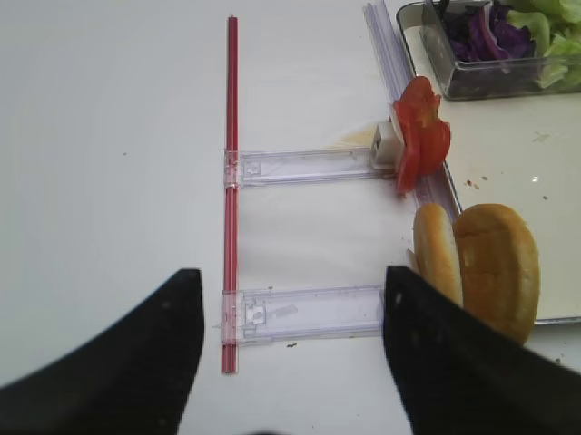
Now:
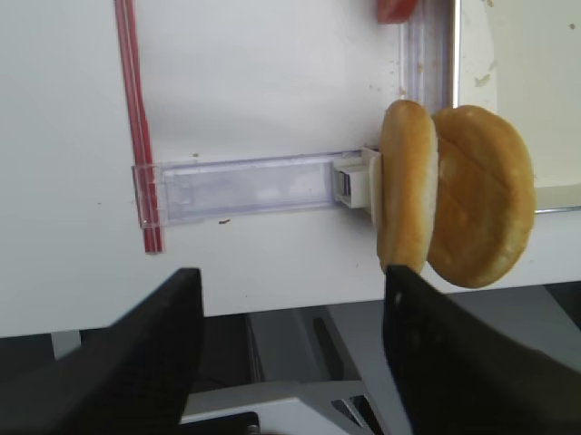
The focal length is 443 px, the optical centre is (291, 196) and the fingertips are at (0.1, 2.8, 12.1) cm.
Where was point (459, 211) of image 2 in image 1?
[486, 276]
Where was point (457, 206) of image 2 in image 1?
[484, 274]
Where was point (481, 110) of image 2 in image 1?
[479, 205]
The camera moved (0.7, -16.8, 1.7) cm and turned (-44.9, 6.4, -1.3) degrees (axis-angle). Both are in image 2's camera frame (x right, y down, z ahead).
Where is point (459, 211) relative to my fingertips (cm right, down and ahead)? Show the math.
Match in image 1: (486, 276)
Lens distortion: small
With the camera's turn undone = (486, 276) rotated by (44.9, -6.4, 1.3) degrees = (460, -100)
Disparity in y = -100 - 211 = -311 px
Pixels from centre = -100 - 196 = -296 px
Depth = (focal length × move down - pixels from centre × move ahead) / disparity = (443 × (-16.8) - (-296) × 1.7) / (-311) = (-7442.4 - (-503.2)) / (-311) = -6939.2 / (-311) = 22.3 cm
Right of the camera = (x - centre x) × depth / focal length = (459 - 291) × 22.3 / 443 = 8.5 cm
Down from the camera = (y - centre y) × depth / focal length = (211 - 196) × 22.3 / 443 = 0.8 cm
Offset = (right, down, depth) - fingertips = (8.5, 0.8, 22.3) - (0.1, 2.8, 12.1) = (8.4, -2.0, 10.2) cm
Is that point where the fingertips would close? no
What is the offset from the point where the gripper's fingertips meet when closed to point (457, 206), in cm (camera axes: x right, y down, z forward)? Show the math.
Match in image 1: (484, 274)
Lens distortion: small
With the camera's turn undone = (484, 274) rotated by (44.9, -6.4, 1.3) degrees = (458, -103)
Disparity in y = -103 - 206 = -309 px
Pixels from centre = -103 - 196 = -299 px
Depth = (focal length × move down - pixels from centre × move ahead) / disparity = (443 × (-16.8) - (-299) × 1.7) / (-309) = (-7442.4 - (-508.3)) / (-309) = -6934.1 / (-309) = 22.4 cm
Right of the camera = (x - centre x) × depth / focal length = (457 - 291) × 22.4 / 443 = 8.4 cm
Down from the camera = (y - centre y) × depth / focal length = (206 - 196) × 22.4 / 443 = 0.5 cm
Offset = (right, down, depth) - fingertips = (8.4, 0.5, 22.4) - (0.1, 2.8, 12.1) = (8.3, -2.3, 10.3) cm
Is that point where the fingertips would close? no
